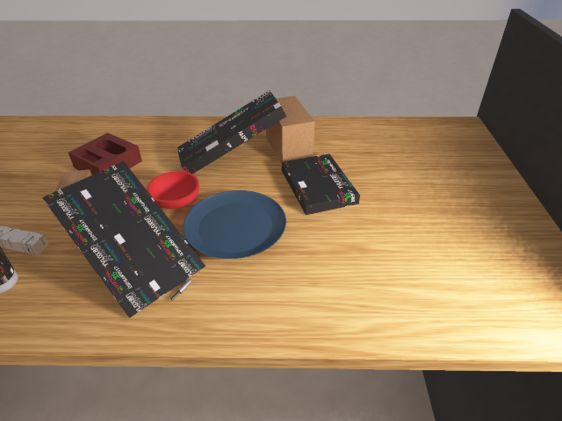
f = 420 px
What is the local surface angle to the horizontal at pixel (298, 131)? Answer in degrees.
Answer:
90
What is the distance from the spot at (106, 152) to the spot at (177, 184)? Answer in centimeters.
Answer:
18.2
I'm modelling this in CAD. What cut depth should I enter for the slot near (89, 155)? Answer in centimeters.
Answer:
1.1
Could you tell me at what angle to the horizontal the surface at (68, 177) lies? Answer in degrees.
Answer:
0
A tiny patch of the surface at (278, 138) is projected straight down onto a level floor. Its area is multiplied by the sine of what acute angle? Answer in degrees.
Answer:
0
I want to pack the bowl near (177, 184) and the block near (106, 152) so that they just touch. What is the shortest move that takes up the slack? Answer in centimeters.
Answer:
11.4
